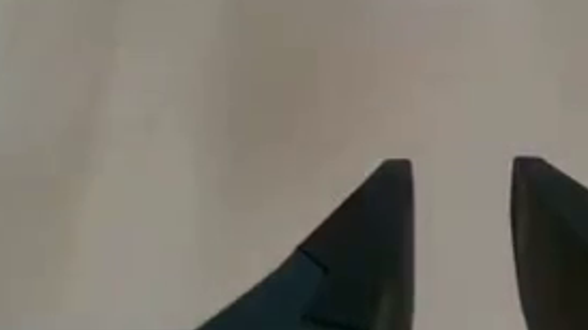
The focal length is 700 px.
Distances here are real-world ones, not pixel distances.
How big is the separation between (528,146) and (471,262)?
2.27 inches

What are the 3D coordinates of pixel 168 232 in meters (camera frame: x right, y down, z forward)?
(-0.044, 0.024, 0.270)

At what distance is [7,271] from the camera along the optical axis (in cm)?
26.6

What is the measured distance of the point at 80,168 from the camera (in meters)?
0.284

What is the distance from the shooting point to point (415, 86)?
0.971 feet

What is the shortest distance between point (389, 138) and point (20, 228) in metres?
0.142

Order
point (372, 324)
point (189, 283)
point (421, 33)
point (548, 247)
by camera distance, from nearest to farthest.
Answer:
point (372, 324), point (548, 247), point (189, 283), point (421, 33)

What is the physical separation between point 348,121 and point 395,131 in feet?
0.066

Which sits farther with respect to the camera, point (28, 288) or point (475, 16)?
point (475, 16)

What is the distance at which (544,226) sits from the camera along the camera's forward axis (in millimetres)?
84

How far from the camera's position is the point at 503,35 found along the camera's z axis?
30.6 centimetres

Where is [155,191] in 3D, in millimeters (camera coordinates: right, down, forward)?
(-51, 9, 278)

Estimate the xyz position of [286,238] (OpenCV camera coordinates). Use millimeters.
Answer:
(-1, 27, 266)

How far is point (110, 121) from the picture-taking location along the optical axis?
0.295 meters

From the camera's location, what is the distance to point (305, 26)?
0.314m

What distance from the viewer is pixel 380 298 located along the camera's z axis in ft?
0.215

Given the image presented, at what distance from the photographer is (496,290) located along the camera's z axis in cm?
25.1

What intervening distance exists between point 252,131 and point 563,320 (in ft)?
0.709

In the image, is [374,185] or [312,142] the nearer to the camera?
[374,185]

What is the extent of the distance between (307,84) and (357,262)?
232 millimetres

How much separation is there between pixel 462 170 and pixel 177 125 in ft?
0.384

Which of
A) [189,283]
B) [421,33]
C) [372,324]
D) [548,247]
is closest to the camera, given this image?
[372,324]

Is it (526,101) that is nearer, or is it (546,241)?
(546,241)
